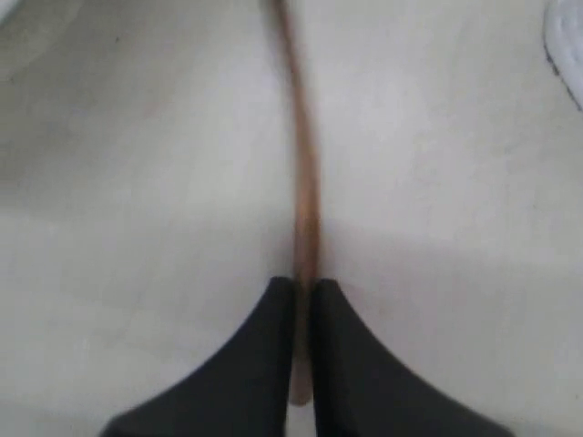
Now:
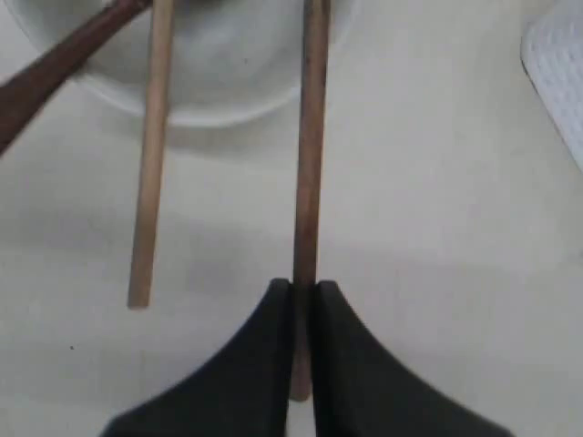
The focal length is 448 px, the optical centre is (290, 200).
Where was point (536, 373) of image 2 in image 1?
out of view
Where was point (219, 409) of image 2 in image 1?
on the gripper
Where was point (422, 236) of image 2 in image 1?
hidden
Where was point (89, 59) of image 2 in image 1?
out of view
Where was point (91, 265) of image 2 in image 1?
out of view
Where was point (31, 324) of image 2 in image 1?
out of view
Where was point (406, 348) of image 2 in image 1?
out of view
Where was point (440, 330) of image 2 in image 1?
out of view
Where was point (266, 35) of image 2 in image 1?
out of view
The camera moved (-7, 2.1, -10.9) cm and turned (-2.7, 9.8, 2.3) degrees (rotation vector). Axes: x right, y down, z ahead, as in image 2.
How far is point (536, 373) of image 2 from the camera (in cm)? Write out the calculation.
In image 1: out of view, so can't triangulate
Depth ≈ 24.8 cm
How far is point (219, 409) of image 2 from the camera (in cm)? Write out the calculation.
In image 1: it moves with the camera, so can't triangulate
Depth ≈ 6.0 cm
